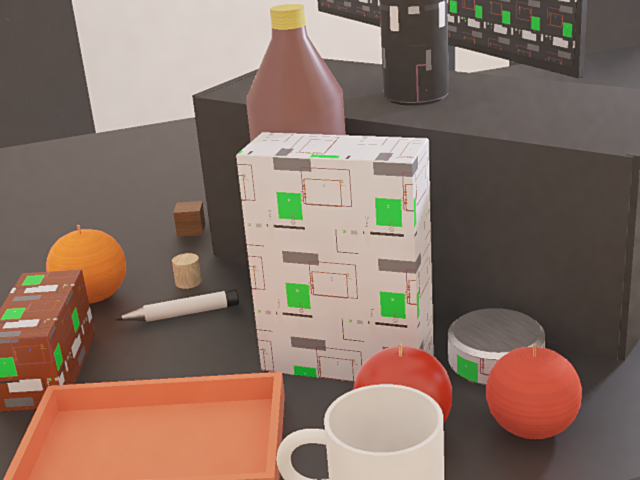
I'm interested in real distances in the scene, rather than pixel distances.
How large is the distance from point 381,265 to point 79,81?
5.955ft

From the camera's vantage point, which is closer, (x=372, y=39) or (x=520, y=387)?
(x=520, y=387)

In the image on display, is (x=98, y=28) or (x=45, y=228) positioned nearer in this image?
(x=45, y=228)

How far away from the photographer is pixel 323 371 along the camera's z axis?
32.68 inches

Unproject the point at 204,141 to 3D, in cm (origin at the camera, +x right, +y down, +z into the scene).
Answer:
(-12.7, -10.9, 101.9)

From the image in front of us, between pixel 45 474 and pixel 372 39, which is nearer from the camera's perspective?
pixel 45 474

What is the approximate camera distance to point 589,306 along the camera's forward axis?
820 millimetres

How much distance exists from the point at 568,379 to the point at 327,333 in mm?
212

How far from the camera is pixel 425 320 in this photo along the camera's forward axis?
80.8 centimetres

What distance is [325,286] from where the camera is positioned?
0.791m

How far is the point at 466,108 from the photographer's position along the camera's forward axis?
2.933 feet

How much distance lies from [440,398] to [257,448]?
6.05 inches

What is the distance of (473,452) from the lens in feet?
2.378

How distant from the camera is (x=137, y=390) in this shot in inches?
31.61

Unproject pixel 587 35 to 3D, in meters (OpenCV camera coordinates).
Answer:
(0.609, -0.466, 2.104)

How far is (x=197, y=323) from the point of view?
3.092 feet

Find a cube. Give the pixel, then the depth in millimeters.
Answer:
(189, 218), 1133 millimeters

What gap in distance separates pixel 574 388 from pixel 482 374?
104 mm
